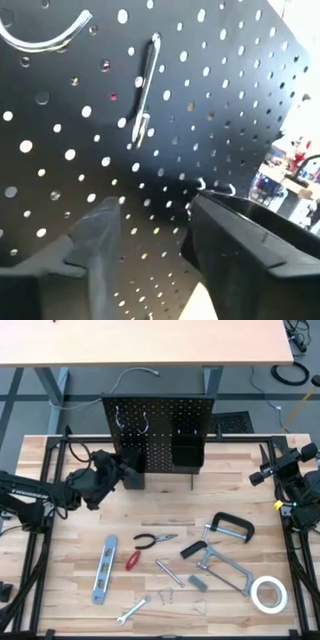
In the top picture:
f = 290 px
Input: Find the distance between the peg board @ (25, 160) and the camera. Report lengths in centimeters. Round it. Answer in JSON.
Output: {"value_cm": 14}
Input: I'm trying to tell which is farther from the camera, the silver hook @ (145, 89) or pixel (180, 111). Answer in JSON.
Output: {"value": "pixel (180, 111)"}
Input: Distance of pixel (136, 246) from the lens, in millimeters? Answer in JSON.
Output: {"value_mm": 232}
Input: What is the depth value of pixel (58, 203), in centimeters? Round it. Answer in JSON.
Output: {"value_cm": 16}
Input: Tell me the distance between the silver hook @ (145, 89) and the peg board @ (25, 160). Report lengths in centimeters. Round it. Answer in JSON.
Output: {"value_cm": 8}
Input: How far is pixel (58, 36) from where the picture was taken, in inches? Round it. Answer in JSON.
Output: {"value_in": 5}
